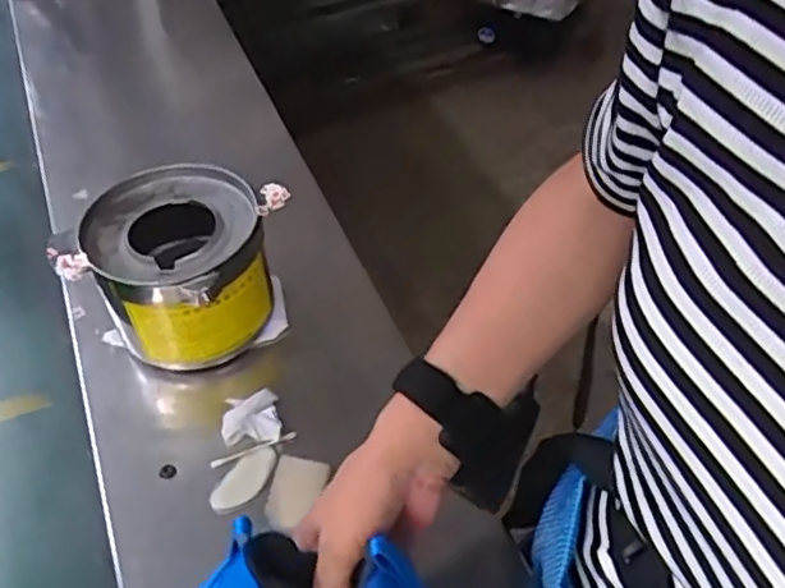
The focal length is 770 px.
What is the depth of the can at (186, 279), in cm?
65.6
